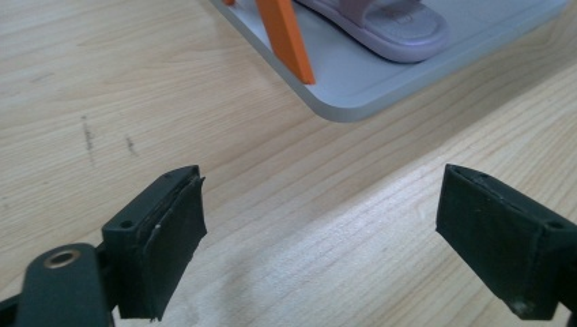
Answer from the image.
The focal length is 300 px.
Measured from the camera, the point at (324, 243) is 13.4 cm away.
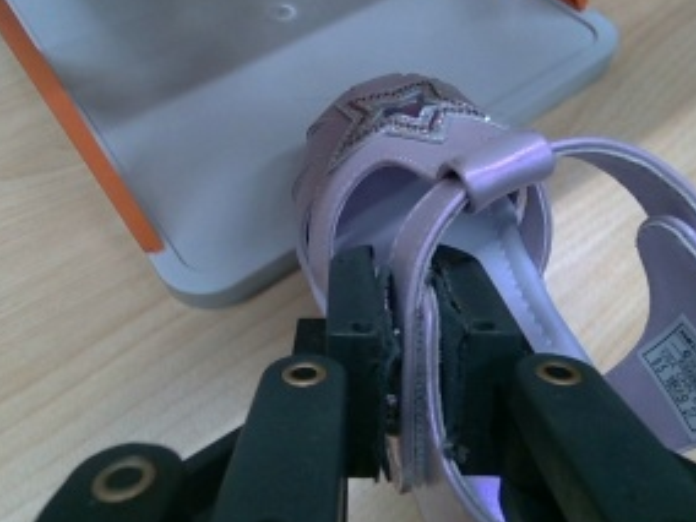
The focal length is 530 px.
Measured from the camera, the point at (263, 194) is 21.3 cm away.
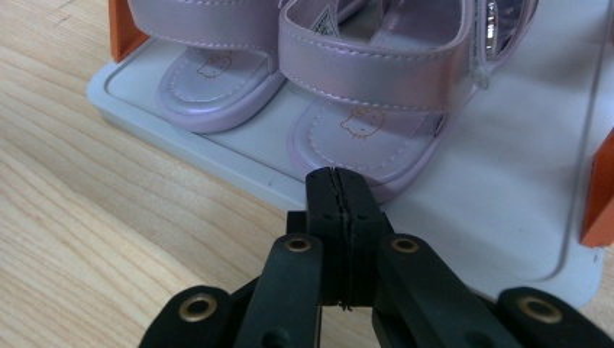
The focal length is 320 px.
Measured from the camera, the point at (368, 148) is 12.4 cm away.
